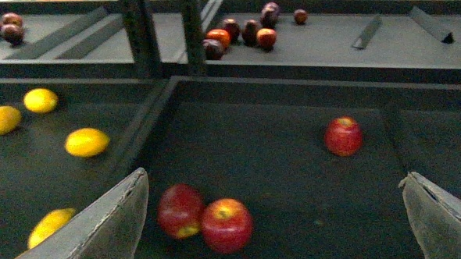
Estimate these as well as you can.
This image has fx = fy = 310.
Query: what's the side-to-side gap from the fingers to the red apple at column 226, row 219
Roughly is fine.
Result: 2 inches left or so.
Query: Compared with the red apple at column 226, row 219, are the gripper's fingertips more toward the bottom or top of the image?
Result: The gripper's fingertips are nearer the top of the image than the red apple at column 226, row 219.
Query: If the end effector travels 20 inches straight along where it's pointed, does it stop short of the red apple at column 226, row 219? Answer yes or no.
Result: no
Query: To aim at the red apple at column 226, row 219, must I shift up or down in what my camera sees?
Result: Down.
